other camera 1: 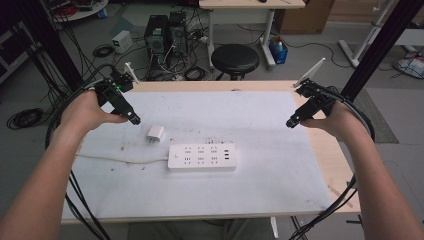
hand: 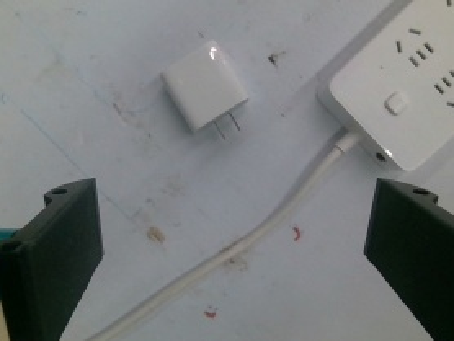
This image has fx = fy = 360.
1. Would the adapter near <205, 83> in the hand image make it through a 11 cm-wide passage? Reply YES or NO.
YES
